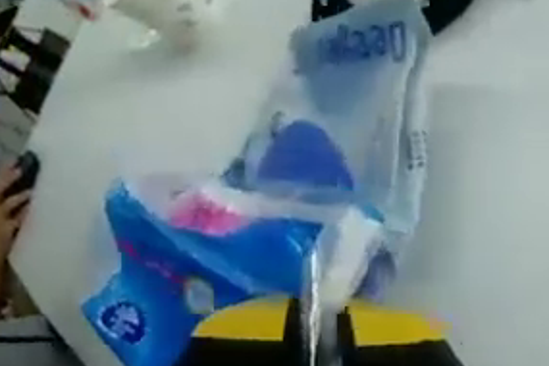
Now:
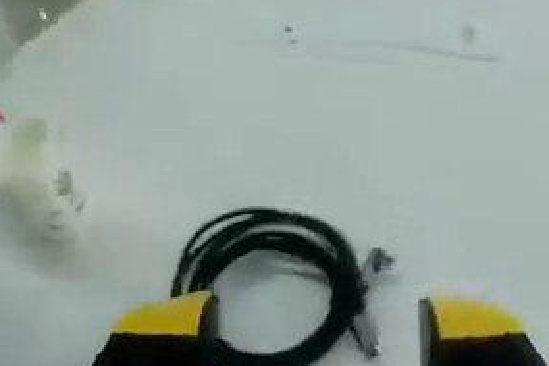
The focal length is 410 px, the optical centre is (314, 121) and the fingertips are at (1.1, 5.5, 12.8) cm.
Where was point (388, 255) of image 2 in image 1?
out of view
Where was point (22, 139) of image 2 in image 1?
out of view
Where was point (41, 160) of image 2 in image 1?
out of view
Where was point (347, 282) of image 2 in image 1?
out of view
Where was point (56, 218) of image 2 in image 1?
[188, 13]
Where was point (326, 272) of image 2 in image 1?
out of view
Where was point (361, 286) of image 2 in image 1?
out of view
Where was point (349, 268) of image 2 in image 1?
out of view
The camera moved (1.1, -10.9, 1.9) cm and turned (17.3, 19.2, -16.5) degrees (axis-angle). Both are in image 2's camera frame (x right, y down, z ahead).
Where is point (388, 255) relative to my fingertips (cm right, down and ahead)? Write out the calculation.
Match in image 1: out of view, so can't triangulate
Depth: about 22.0 cm
Right of the camera: about 4.1 cm
Down from the camera: about 7.6 cm
Offset = (right, down, depth) - fingertips = (4.1, 7.6, 22.0) - (1.1, 5.5, 12.8) = (3.0, 2.1, 9.2) cm
Between the fingers? no
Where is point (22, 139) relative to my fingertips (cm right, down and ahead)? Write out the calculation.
Match in image 1: out of view, so can't triangulate
Depth: about 25.2 cm
Right of the camera: about -22.2 cm
Down from the camera: about 1.4 cm
Offset = (right, down, depth) - fingertips = (-22.2, 1.4, 25.2) - (1.1, 5.5, 12.8) = (-23.3, -4.1, 12.4) cm
Between the fingers? no
